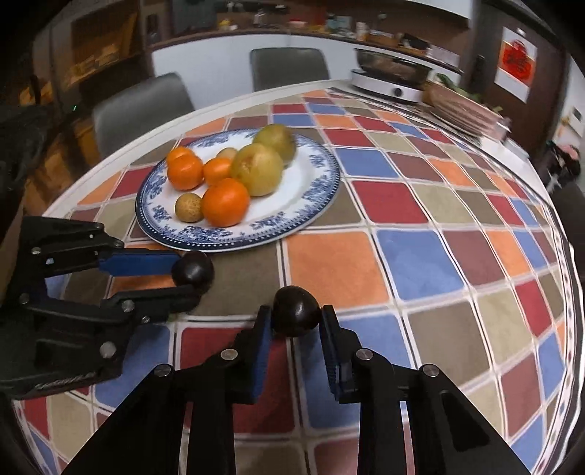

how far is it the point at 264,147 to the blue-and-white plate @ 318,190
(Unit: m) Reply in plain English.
Between the point at 264,147 and the blue-and-white plate @ 318,190, the distance is 0.062 m.
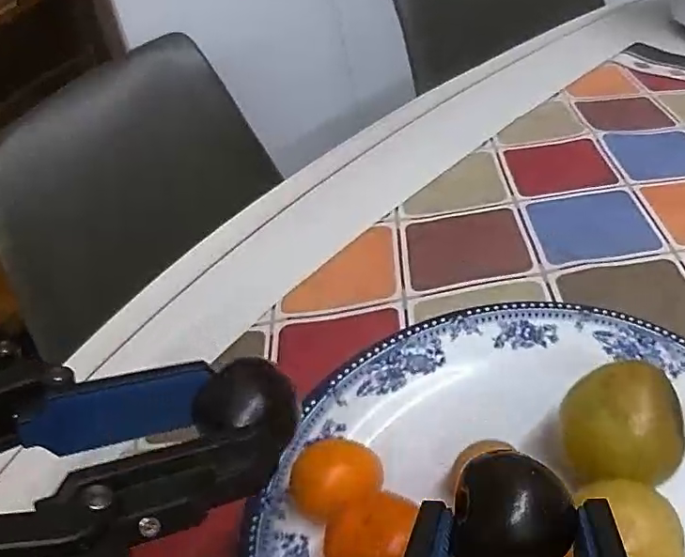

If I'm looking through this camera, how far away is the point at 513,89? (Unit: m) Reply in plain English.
The camera is separated from the point at 513,89 by 0.501 m.
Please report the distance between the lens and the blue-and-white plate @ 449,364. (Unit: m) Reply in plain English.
Seen from the camera, the blue-and-white plate @ 449,364 lies at a depth of 0.258 m.
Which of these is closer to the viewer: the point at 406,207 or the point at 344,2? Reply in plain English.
Comparing the point at 406,207 and the point at 344,2, the smaller distance from the camera belongs to the point at 406,207.
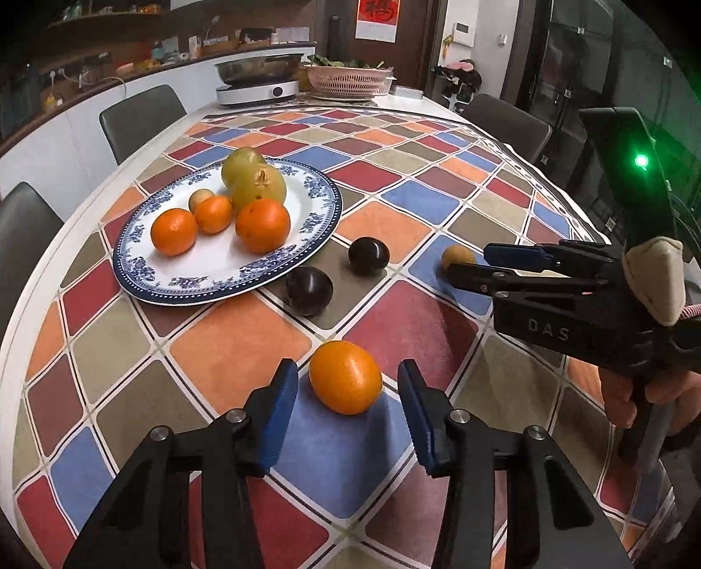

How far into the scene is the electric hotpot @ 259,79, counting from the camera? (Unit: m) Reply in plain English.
In this image, the depth of the electric hotpot @ 259,79 is roughly 0.516 m.
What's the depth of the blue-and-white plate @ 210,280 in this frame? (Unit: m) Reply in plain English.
The camera depth at the blue-and-white plate @ 210,280 is 0.163 m.
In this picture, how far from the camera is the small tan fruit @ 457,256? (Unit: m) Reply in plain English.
From the viewpoint of this photo, the small tan fruit @ 457,256 is 0.181 m away.
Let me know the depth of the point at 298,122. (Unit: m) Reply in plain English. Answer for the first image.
Relative to the camera, the point at 298,122 sits at a depth of 0.335 m.
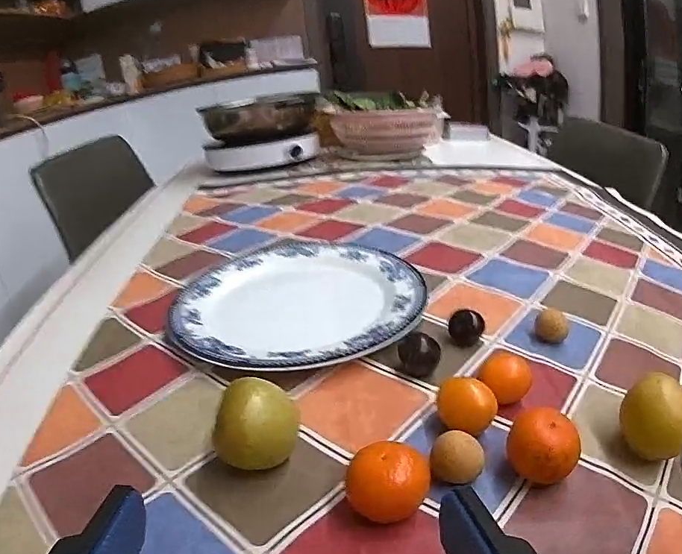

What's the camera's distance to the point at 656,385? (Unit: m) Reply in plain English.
Relative to the camera, the point at 656,385 sits at a depth of 0.210 m.
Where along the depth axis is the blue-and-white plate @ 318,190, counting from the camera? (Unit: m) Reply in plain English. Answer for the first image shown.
From the look of it, the blue-and-white plate @ 318,190 is 0.199 m from the camera.
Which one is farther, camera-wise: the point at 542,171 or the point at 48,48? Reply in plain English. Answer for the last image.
Between the point at 542,171 and the point at 48,48, the more distant from the lens is the point at 48,48.
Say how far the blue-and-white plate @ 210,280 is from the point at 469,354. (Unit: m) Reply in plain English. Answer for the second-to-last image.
The 3D distance between the blue-and-white plate @ 210,280 and the point at 469,354 comes to 0.174 m.
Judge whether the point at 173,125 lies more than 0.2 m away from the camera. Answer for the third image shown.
Yes
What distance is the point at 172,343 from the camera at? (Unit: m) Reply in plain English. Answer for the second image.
The z-distance from the camera to the point at 172,343 is 0.352 m.
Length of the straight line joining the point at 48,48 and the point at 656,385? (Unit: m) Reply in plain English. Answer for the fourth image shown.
The distance from the point at 48,48 to the point at 656,385 is 2.606 m.
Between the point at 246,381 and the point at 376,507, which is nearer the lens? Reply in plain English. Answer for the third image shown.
Looking at the point at 376,507 and the point at 246,381, what sits nearer the lens is the point at 376,507.
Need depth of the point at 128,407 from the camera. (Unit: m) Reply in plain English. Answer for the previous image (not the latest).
The camera is separated from the point at 128,407 by 0.112 m.
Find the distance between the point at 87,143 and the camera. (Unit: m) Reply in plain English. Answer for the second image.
The distance from the camera to the point at 87,143 is 0.706 m.
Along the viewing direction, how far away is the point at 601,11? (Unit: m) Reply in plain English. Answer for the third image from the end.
Measured from the camera, the point at 601,11 is 0.674 m away.
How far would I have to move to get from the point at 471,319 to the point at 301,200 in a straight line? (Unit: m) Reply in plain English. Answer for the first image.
The actual distance between the point at 471,319 and the point at 301,200 is close to 0.178 m.
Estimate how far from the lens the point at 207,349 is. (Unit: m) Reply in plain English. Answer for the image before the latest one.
The camera's distance to the point at 207,349 comes out to 0.144 m.
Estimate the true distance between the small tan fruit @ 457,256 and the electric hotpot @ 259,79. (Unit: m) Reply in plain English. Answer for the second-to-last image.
The distance separating the small tan fruit @ 457,256 and the electric hotpot @ 259,79 is roughly 0.722 m.
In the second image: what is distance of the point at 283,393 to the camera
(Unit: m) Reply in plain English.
Looking through the camera, the point at 283,393 is about 0.150 m away.
